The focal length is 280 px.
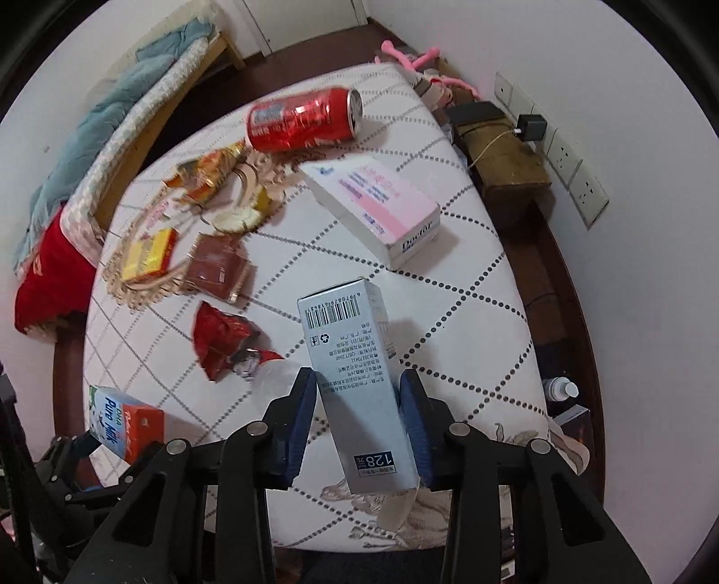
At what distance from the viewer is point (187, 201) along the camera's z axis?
0.255 m

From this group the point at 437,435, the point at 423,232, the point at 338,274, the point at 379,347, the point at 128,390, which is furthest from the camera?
the point at 128,390

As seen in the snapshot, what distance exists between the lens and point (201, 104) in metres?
1.417

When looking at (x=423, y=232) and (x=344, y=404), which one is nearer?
(x=344, y=404)

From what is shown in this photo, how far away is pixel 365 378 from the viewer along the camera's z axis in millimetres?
110

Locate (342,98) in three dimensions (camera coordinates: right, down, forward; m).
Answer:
(-0.013, -0.181, 0.193)

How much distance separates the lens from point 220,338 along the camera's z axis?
0.558ft

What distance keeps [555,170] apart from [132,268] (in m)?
0.735

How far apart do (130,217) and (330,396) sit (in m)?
0.467

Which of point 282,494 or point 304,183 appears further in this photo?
point 304,183

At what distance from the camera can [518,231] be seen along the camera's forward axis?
1.990 ft

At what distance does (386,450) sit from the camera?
10.8 cm

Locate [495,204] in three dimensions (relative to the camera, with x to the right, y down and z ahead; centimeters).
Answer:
(28.6, -20.8, 49.7)

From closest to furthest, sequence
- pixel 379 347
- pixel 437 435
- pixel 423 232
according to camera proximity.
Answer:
pixel 437 435 < pixel 379 347 < pixel 423 232

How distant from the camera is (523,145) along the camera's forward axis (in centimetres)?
44.5

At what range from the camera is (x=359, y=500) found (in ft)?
0.478

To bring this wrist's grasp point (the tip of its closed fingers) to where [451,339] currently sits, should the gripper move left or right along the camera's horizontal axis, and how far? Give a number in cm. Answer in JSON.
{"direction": "right", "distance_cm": 5.8}

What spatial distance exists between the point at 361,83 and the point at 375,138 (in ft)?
0.457

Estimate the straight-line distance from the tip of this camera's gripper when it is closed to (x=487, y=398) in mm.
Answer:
84

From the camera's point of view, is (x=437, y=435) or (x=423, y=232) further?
(x=423, y=232)

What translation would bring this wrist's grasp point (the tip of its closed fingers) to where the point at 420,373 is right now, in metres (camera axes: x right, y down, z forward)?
(0.038, 0.006, 0.035)

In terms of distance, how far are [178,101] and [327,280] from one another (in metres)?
1.471

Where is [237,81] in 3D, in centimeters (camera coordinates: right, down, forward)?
(-90.5, -168.4, 142.7)

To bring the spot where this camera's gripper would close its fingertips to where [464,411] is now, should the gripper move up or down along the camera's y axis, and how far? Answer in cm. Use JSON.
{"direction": "down", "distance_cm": 2.8}

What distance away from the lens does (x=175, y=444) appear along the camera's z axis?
61mm

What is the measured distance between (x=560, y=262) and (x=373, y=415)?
2.010ft

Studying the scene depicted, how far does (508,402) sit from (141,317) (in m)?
0.356
